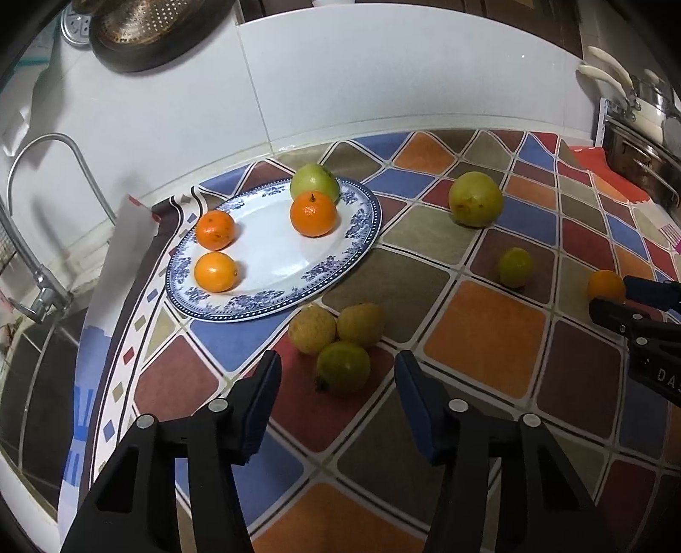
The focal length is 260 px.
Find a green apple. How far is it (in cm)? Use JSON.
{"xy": [313, 177], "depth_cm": 23.1}
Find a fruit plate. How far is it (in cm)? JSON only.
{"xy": [284, 267], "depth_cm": 20.7}
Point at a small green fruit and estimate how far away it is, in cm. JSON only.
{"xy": [516, 266], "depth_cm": 14.4}
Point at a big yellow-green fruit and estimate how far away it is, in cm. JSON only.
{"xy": [476, 198], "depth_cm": 17.9}
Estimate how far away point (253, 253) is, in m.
0.231
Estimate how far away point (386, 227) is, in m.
0.226
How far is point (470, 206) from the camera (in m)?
0.183
